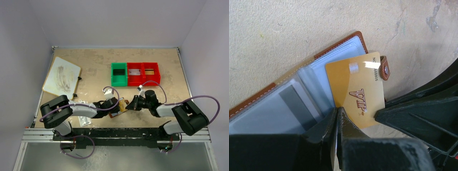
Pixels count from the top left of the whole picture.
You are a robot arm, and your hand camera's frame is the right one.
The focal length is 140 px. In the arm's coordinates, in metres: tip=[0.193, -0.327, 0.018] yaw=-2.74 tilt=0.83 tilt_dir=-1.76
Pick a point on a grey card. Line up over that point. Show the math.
Grey card: at (297, 103)
Where the gripper would land: (334, 108)
Offset right in the picture ≈ -0.042 m
Offset up in the picture ≈ 0.016 m
Picture right, in the arm's axes = (cos(yaw), sin(yaw)) = (cos(-2.74), sin(-2.74)) = (-0.920, -0.391)
Picture up, in the arm's axes = (-sin(yaw), cos(yaw)) = (0.391, -0.920)
Move = offset right * picture right + offset up * picture up = -0.042 * (-0.920, -0.391) + 0.016 * (0.391, -0.920) = (0.045, 0.002) m
Goal = tip + move = (0.193, -0.327) + (0.045, 0.002) = (0.238, -0.325) m
Length of the move = sqrt(0.045^2 + 0.002^2) = 0.045 m
Lined up already (within 0.02 m)? 0.045 >= 0.02, so no
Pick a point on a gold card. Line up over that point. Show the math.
Gold card: at (357, 92)
Where the gripper would land: (334, 108)
Offset right in the picture ≈ 0.018 m
Offset up in the picture ≈ 0.019 m
Picture right, in the arm's axes = (cos(yaw), sin(yaw)) = (cos(-2.74), sin(-2.74)) = (-0.920, -0.391)
Picture up, in the arm's axes = (-sin(yaw), cos(yaw)) = (0.391, -0.920)
Move = offset right * picture right + offset up * picture up = 0.018 * (-0.920, -0.391) + 0.019 * (0.391, -0.920) = (-0.009, -0.025) m
Goal = tip + move = (0.193, -0.327) + (-0.009, -0.025) = (0.184, -0.352) m
Length of the move = sqrt((-0.009)^2 + (-0.025)^2) = 0.027 m
Lined up already (within 0.02 m)? 0.027 >= 0.02, so no
